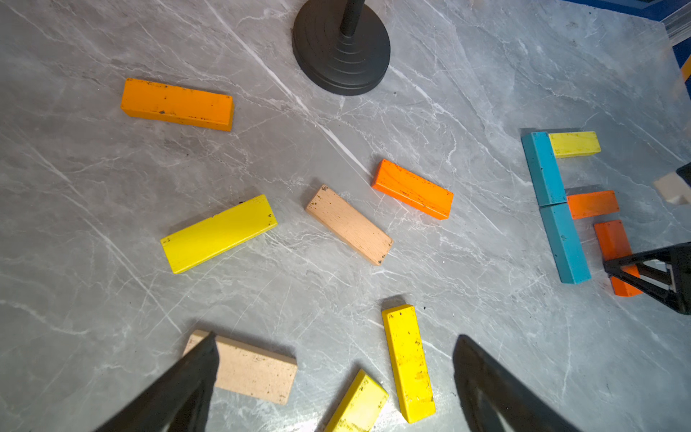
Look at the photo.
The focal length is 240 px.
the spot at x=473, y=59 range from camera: 0.332m
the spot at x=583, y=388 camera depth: 0.281m
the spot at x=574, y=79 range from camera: 0.375m
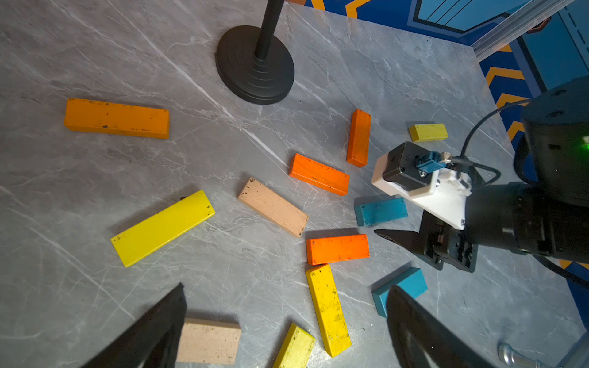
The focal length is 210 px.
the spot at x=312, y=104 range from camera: 0.331m
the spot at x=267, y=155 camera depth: 0.281m
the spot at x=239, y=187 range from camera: 0.256m
